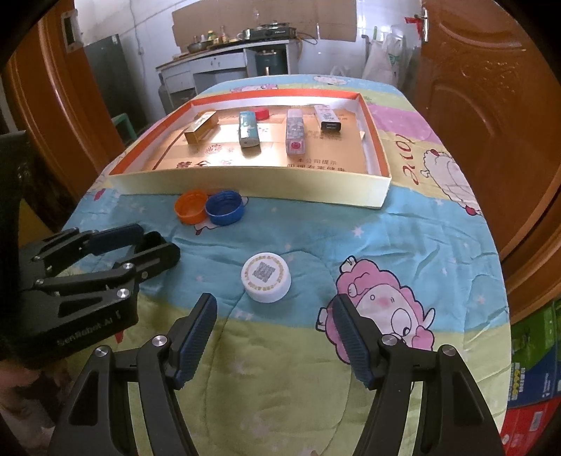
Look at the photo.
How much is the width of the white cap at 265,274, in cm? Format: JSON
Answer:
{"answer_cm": 2.8}
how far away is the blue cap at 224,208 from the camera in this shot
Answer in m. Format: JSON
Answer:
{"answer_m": 0.174}
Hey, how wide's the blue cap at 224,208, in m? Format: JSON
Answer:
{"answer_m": 0.030}
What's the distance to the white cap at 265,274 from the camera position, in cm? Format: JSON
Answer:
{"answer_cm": 12.8}
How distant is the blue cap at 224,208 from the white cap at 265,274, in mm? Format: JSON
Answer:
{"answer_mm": 75}
